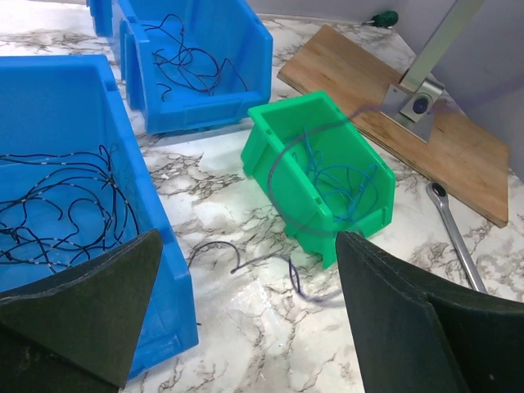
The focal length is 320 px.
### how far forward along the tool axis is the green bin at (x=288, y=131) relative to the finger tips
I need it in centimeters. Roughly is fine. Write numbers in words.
Twenty-six centimetres

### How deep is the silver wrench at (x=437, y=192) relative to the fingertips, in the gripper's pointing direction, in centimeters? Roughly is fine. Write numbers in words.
Twenty-five centimetres

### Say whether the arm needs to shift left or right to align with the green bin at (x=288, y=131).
Right

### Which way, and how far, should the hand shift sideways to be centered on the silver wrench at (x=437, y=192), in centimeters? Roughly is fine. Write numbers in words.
Right twenty-eight centimetres

